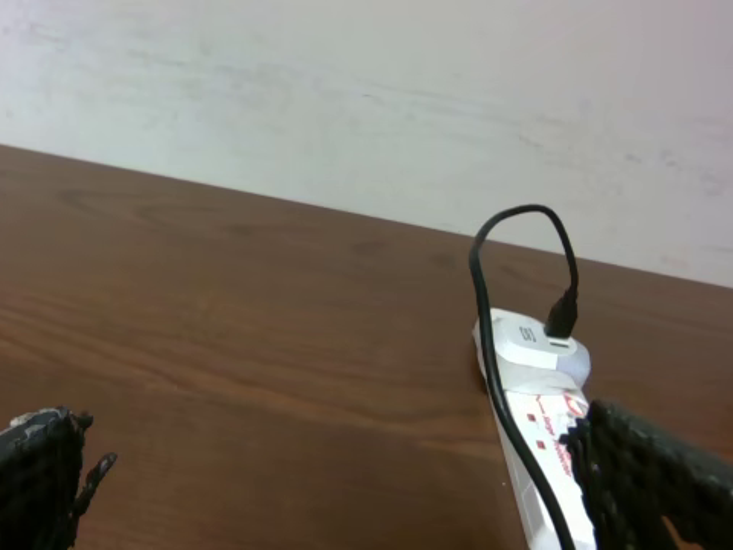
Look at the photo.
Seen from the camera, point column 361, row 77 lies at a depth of 54.3 cm.
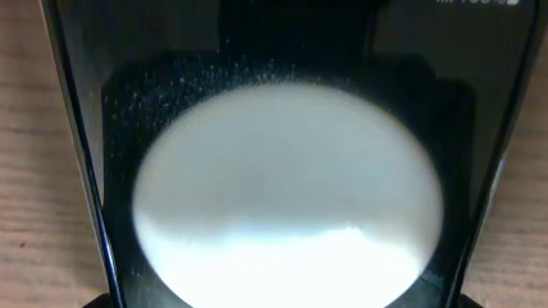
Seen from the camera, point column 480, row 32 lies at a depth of 6.0 cm.
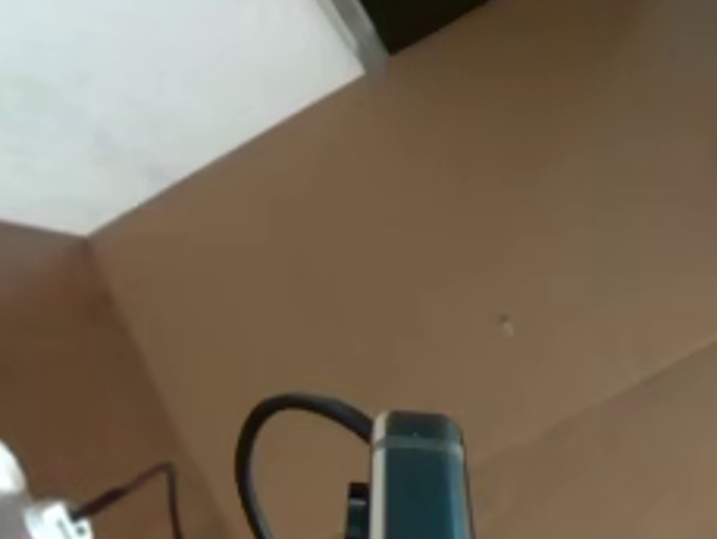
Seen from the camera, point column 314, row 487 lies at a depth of 105.3 cm.
